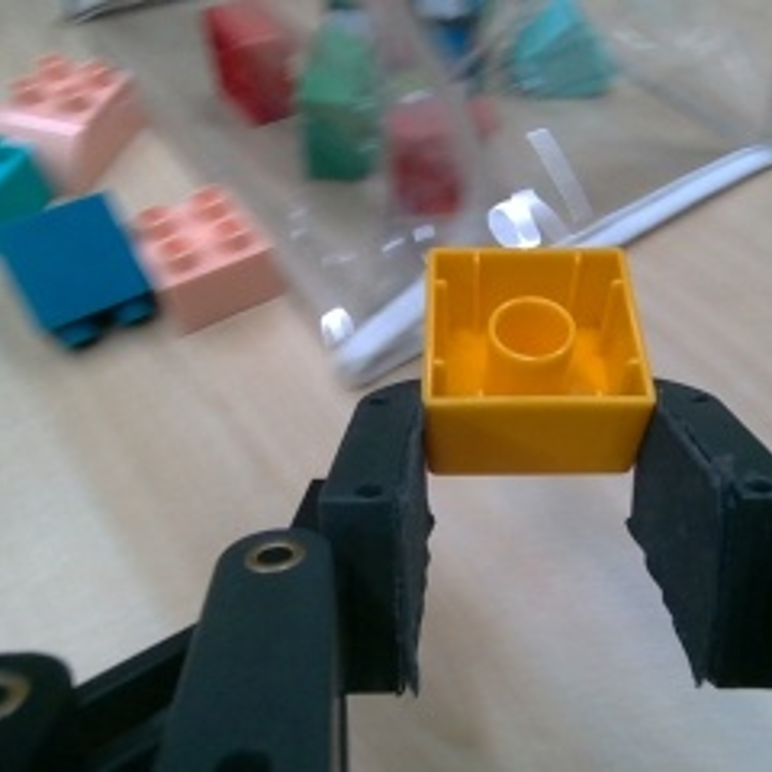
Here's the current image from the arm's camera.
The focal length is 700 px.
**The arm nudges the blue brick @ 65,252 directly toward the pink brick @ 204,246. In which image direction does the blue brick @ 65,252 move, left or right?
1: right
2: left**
1

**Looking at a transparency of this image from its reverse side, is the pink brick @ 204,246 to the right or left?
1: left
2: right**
2

